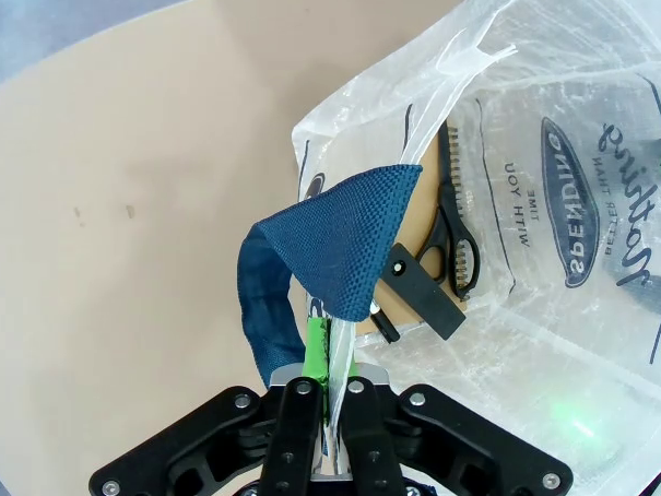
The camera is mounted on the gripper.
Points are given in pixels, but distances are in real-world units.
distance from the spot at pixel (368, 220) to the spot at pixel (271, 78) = 28.4 cm
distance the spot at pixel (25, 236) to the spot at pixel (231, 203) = 20.7 cm
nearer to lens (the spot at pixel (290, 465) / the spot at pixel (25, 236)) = The spot at pixel (290, 465)
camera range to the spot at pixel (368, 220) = 10.3 cm
